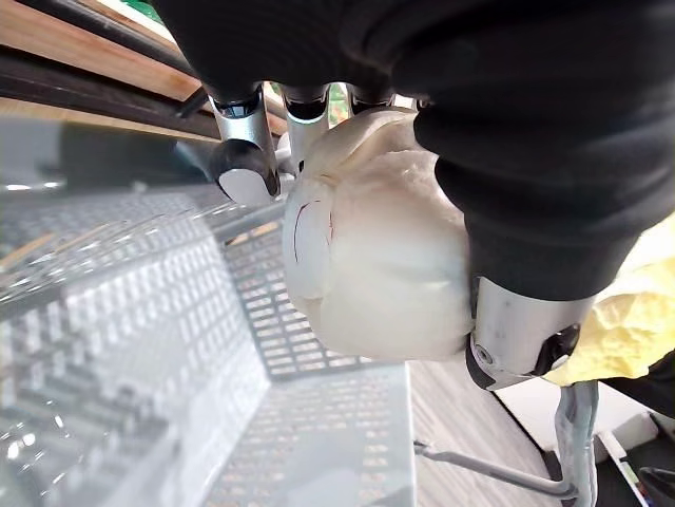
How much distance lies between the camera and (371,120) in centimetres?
9.8

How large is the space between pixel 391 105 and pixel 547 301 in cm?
8.5

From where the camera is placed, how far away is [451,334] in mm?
92

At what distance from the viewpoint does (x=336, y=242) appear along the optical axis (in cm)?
9.0

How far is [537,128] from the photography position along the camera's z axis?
4.6 centimetres

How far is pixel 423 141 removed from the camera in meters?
0.066

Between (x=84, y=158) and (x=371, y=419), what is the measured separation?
1.089 ft

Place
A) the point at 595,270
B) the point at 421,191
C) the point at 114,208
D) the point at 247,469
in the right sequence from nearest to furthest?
the point at 595,270, the point at 421,191, the point at 114,208, the point at 247,469

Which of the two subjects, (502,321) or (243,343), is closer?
(502,321)

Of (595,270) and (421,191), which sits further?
(421,191)

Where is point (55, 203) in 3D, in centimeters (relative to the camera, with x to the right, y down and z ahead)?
(-11.2, -2.2, 12.2)

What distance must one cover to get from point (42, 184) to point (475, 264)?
0.158 m

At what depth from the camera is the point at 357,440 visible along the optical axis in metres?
0.322

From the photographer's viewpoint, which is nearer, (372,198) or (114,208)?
(372,198)

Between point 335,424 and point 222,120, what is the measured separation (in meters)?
0.314

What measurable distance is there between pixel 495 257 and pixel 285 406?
0.337 metres

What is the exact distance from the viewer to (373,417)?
0.350 meters

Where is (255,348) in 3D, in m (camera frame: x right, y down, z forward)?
(-0.105, 0.100, 0.368)

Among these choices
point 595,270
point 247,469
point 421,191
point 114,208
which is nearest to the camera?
point 595,270

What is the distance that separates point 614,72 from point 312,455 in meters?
0.343

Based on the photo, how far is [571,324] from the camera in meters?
0.072

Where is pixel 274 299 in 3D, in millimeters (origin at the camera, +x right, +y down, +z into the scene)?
(-88, 46, 390)

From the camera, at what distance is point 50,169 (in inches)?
5.04
